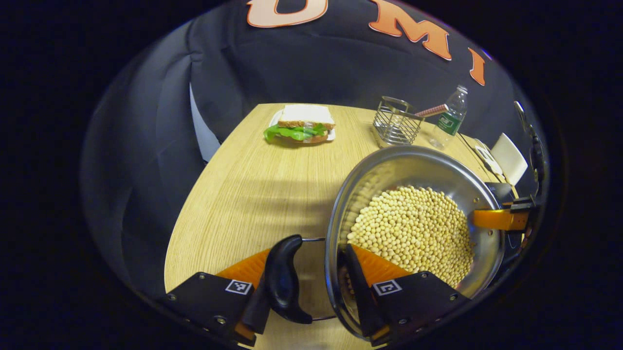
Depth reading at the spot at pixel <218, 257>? 13.5 centimetres
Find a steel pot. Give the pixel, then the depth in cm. <413, 218>, 15.7 centimetres
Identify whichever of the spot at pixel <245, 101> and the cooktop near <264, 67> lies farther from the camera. Not in view
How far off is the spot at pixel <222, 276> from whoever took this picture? 6.9 centimetres
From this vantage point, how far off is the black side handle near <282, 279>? 8.3 centimetres
